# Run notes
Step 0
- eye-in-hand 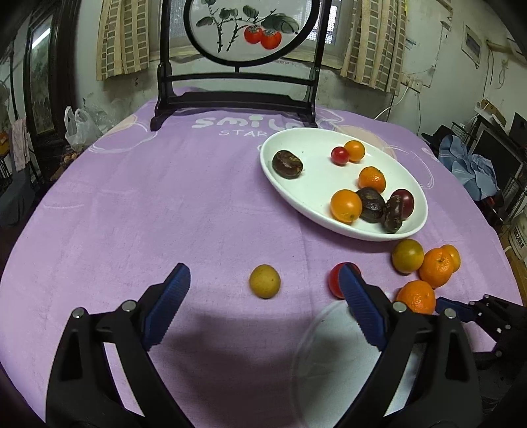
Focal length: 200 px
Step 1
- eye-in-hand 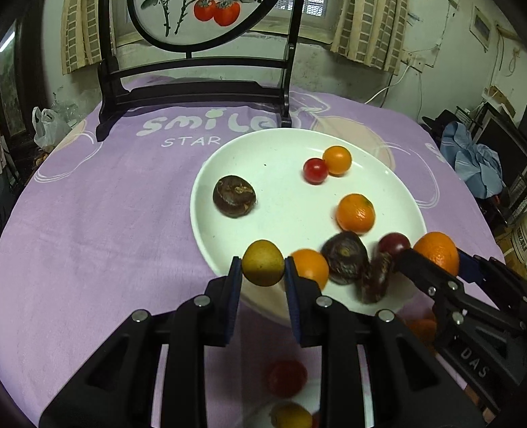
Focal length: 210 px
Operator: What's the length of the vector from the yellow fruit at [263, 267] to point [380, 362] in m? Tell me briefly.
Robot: Roughly 0.077 metres.
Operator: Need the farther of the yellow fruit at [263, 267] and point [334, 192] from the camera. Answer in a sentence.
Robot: That's point [334, 192].
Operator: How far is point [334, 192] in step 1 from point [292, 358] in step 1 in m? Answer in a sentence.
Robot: I'd say 0.188 metres.
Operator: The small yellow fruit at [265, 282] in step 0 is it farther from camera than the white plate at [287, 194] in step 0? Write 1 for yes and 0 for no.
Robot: 0
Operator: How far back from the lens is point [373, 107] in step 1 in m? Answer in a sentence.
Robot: The camera is 0.433 metres from point [373, 107] in step 1.
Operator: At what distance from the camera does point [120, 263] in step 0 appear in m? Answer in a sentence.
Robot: Its depth is about 0.153 metres.
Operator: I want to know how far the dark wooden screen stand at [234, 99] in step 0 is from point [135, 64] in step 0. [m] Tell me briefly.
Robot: Just about 0.785 metres.
